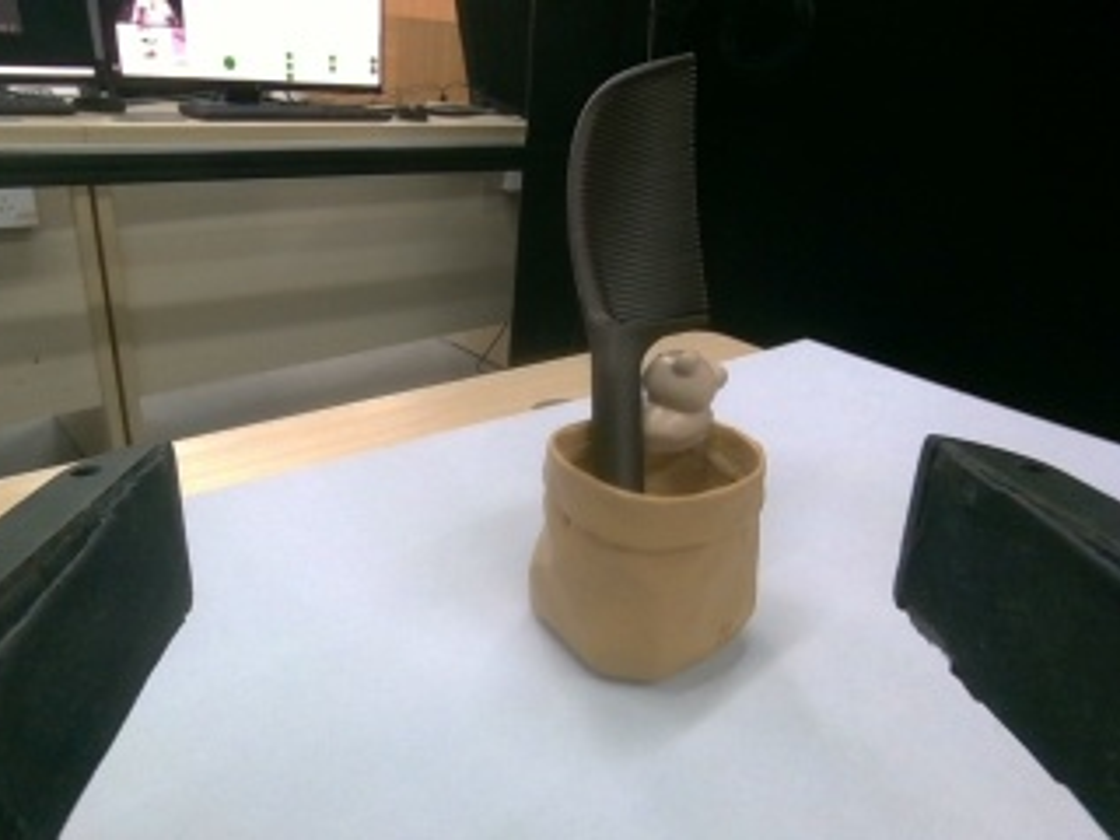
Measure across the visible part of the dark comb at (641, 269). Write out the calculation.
Real span ≈ 4.6 cm
Opposite edges: (577, 273), (703, 267)
Span in pixels = sqrt((703 - 577)^2 + (273 - 267)^2) = 126 px
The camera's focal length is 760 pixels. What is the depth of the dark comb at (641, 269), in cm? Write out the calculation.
Distance from the camera = focal length * real span / span in pixels = 760 * 4.6 / 126 = 27.7 cm
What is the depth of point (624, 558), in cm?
24.1
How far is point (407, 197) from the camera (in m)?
1.596
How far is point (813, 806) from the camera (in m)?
0.224
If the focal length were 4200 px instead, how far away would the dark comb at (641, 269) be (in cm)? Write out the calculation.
Distance from the camera = focal length * real span / span in pixels = 4200 * 4.6 / 126 = 153.3 cm
